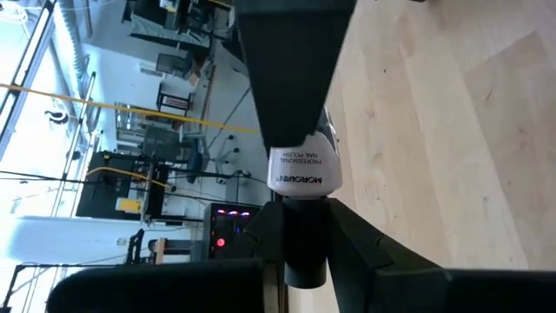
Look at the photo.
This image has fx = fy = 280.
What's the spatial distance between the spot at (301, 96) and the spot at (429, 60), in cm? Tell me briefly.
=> approx 23.4 centimetres
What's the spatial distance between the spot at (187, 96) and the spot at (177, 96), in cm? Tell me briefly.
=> approx 16.9 centimetres
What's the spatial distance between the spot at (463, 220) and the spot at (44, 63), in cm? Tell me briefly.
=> approx 508.6 centimetres
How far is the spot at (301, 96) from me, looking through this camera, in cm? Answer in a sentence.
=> I'd say 7.3 centimetres.
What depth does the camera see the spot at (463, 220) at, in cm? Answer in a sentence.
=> The camera is 20.6 centimetres from the spot at (463, 220).
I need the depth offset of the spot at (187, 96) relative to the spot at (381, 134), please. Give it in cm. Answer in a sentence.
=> The spot at (187, 96) sits 494.5 centimetres further back.
